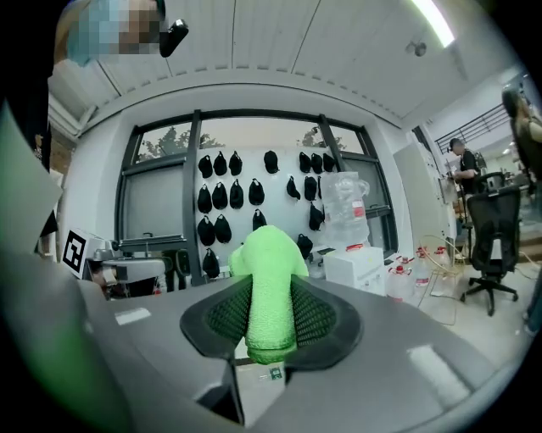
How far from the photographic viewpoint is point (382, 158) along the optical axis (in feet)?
4.973

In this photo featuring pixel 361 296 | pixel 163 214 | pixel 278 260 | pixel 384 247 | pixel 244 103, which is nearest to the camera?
pixel 361 296

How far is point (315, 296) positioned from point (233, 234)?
1.166m

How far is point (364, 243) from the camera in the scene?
2.262ft

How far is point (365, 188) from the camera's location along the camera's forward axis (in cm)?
75.8

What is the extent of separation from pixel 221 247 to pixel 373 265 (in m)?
1.182

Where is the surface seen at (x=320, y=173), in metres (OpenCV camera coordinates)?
(0.583, -0.512, 1.417)

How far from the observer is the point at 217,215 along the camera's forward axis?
1156 mm

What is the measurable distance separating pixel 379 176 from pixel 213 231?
7.735 ft

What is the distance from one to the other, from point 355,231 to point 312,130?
1.599 metres

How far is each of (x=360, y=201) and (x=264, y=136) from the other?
1285 millimetres

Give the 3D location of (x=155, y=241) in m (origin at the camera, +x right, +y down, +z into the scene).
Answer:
(-1.071, 0.234, 0.948)

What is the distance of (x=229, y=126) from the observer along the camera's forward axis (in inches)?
52.43

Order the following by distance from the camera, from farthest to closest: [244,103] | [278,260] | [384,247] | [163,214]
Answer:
[384,247]
[244,103]
[163,214]
[278,260]

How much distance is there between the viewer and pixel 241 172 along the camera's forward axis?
4.112 ft

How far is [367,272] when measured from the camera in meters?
0.602

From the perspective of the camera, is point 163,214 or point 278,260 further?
point 163,214

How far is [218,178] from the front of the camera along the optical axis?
1192 mm

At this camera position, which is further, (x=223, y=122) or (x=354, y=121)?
(x=354, y=121)

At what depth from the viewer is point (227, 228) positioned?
110.5 centimetres

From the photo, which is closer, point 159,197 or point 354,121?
point 159,197

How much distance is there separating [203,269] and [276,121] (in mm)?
1905

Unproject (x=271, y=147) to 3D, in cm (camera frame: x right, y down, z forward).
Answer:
(-0.1, -79.8, 135.8)
